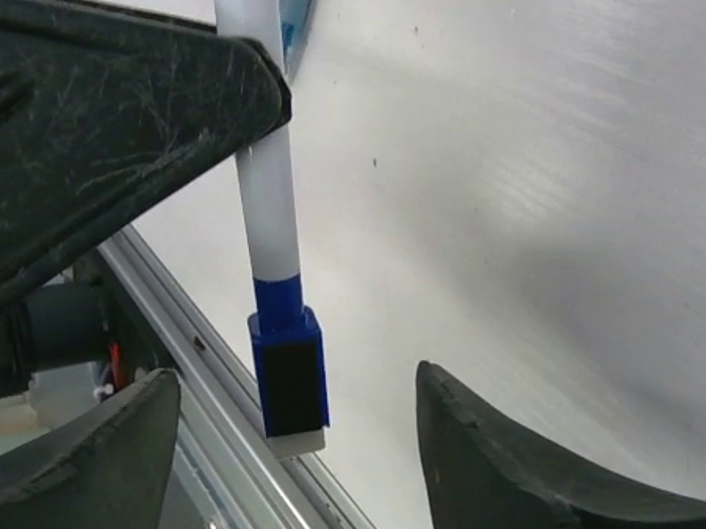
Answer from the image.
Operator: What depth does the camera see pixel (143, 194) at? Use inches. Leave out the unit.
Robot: 3.6
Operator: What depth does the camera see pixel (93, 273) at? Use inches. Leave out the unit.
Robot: 17.6
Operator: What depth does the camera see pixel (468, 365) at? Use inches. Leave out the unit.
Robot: 7.7
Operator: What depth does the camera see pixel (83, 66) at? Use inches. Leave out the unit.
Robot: 3.4
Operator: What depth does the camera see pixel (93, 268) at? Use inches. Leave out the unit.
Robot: 17.7
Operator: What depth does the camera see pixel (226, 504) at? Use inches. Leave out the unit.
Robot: 13.7
